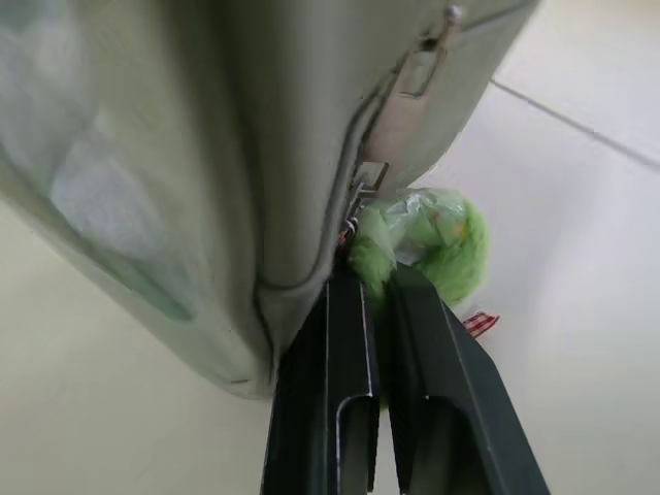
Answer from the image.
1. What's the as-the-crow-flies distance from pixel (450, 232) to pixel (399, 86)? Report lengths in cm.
4.4
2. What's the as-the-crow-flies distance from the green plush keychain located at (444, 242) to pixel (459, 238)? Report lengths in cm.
0.4
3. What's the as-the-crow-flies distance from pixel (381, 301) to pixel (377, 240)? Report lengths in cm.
1.4
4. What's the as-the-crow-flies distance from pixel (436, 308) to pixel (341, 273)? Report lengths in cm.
1.8
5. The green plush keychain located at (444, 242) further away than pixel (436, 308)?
yes
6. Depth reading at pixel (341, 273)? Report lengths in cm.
7.5
